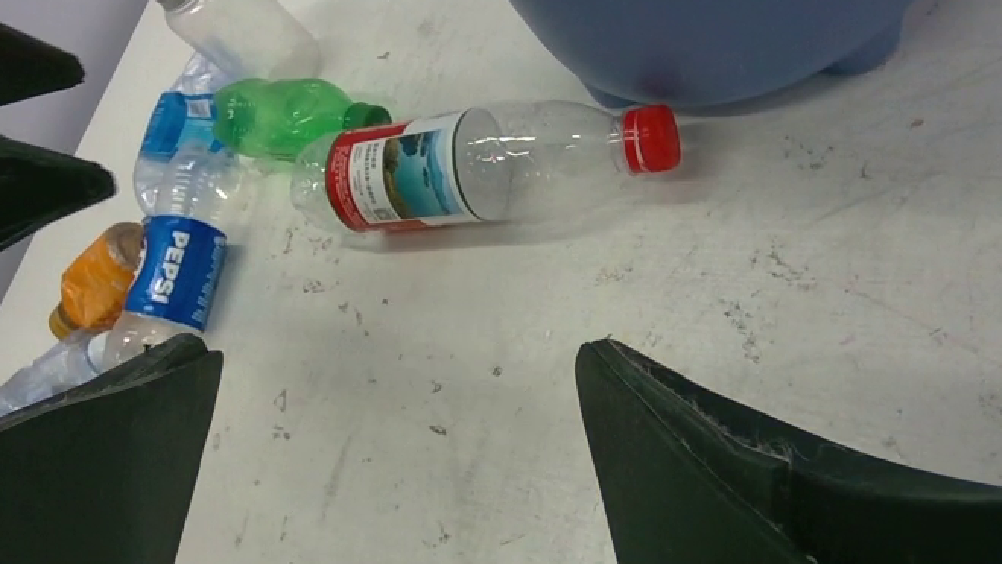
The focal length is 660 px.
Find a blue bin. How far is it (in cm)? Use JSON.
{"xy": [694, 2], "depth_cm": 24.7}
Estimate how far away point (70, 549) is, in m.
0.086
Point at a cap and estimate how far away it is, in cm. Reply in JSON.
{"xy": [653, 148], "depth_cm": 30.3}
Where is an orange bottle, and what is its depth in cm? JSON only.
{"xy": [98, 275], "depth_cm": 51.8}
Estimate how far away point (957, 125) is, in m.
0.274
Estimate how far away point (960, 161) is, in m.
0.268
